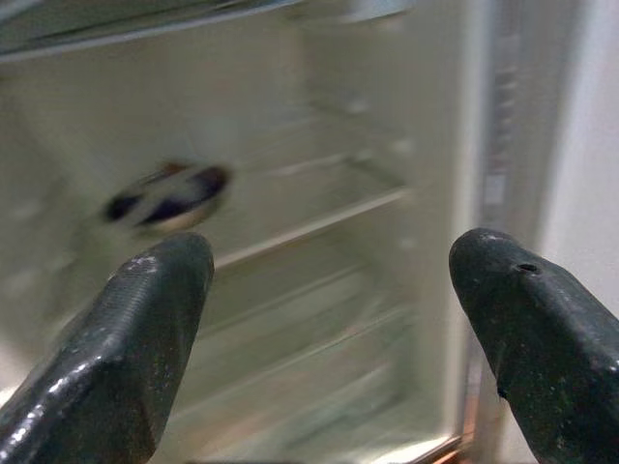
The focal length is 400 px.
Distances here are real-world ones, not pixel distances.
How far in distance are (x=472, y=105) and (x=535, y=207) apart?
0.096m

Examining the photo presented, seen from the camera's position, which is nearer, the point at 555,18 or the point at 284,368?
the point at 555,18

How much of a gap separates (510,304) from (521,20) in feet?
0.876

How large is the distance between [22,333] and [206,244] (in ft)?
1.019

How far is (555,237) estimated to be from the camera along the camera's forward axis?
308 mm

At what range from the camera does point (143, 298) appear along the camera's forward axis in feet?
0.217

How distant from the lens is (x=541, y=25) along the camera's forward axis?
258 mm

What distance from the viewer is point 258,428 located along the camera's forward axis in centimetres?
56.8

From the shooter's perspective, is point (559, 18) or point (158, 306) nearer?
point (158, 306)

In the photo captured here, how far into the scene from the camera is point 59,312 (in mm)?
384

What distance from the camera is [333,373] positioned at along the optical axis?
1.901 ft

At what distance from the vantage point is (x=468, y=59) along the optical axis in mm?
302

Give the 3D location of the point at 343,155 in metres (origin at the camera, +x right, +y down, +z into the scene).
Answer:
(0.046, -0.110, 0.568)

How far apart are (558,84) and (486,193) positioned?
0.373 ft

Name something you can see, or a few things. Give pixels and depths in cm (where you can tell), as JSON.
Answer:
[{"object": "round dark fan vent", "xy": [163, 194], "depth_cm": 49.1}, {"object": "bare wire shelves", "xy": [309, 226]}]

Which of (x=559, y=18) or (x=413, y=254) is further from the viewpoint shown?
(x=413, y=254)

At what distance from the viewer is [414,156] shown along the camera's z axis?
16.42 inches

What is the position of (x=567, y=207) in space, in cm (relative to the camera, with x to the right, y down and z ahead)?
(18.7, -1.8, 28.9)
